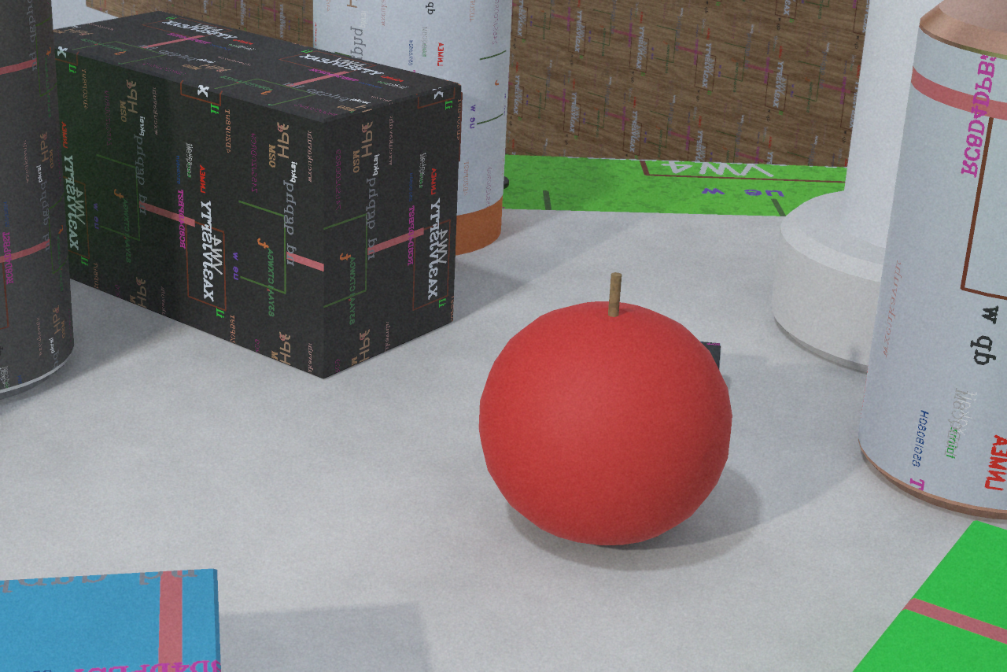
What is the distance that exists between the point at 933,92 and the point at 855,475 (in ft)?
0.345

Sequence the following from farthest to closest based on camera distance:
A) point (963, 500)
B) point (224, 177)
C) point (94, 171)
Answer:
1. point (94, 171)
2. point (224, 177)
3. point (963, 500)

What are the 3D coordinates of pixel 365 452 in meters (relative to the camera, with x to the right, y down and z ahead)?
(-0.037, 0.031, 0.423)

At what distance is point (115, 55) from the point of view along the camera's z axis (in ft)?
1.601

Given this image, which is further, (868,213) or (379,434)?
(868,213)

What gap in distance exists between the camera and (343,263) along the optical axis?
0.456 metres

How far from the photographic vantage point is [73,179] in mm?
509

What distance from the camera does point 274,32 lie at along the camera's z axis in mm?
4496

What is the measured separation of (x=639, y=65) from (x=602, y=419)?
3.245 meters

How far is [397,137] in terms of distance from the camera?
0.460m

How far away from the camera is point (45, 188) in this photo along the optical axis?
43.2cm

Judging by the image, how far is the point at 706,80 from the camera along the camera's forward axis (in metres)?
3.401

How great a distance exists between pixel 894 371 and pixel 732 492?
0.052 metres

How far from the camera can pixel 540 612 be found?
0.357 m

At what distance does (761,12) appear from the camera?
3.253 metres

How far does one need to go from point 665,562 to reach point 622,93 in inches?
128.72

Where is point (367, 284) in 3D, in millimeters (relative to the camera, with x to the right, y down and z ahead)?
(-40, -15, 467)

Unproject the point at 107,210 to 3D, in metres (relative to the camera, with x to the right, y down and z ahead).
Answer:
(-0.125, -0.040, 0.503)

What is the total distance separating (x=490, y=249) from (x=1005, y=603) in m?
0.290

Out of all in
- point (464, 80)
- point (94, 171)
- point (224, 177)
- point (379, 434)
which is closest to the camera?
point (379, 434)

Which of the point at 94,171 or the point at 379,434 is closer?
the point at 379,434

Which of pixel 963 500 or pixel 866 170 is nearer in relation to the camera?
pixel 963 500

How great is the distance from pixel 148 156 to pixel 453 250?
9.7 cm
